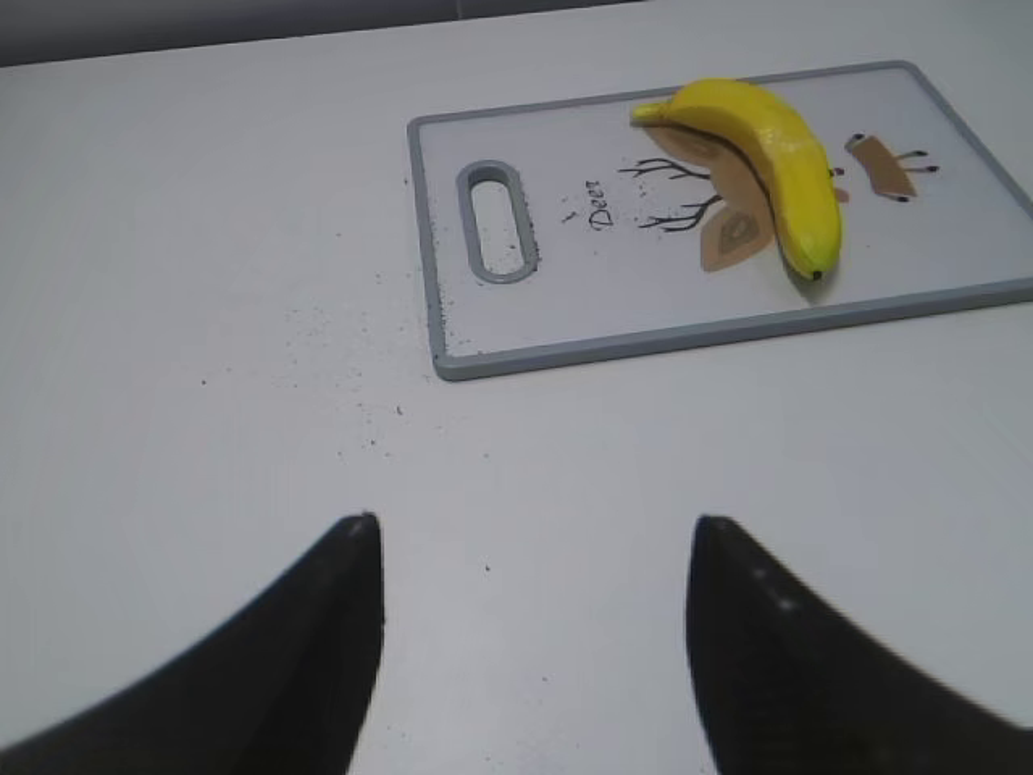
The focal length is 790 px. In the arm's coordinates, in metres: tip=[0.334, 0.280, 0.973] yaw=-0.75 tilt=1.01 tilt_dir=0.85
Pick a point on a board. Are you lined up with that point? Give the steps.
Board: at (531, 331)
Going straight down, the gripper lands: below the picture
Gap right in the picture ≈ -0.009 m
Gap up in the picture ≈ 0.232 m
Picture right, in the arm's axes = (cos(yaw), sin(yaw)) = (cos(-0.75), sin(-0.75)) = (0.732, -0.682)
Picture up, in the arm's axes = (-sin(yaw), cos(yaw)) = (0.682, 0.732)
Move = gap right * picture right + gap up * picture up = -0.009 * (0.732, -0.682) + 0.232 * (0.682, 0.732) = (0.152, 0.176) m
Target = tip + move = (0.334, 0.280) + (0.152, 0.176) = (0.486, 0.456) m
Distance to move = sqrt(0.152^2 + 0.176^2) = 0.233 m
Lined up (within 0.02 m)? 0.233 >= 0.02, so no
